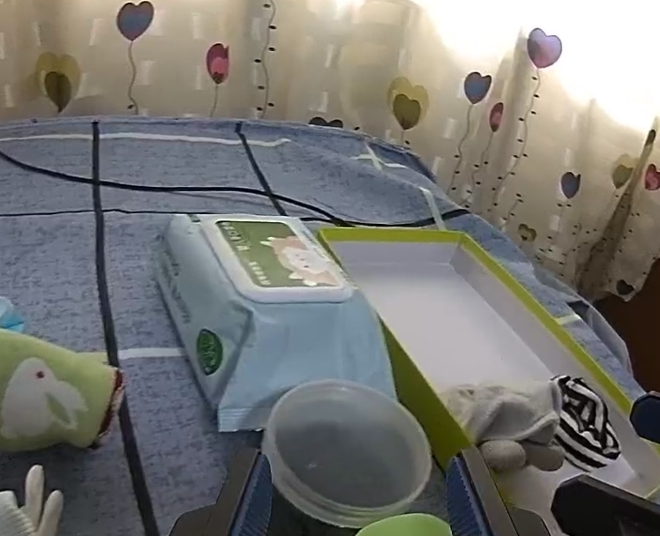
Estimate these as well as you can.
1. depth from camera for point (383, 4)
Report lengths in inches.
25.2 inches
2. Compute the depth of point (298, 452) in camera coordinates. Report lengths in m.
0.202 metres
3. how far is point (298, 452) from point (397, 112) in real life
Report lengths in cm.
64.8 centimetres
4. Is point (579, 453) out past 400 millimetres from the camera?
no
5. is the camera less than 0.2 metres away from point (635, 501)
yes
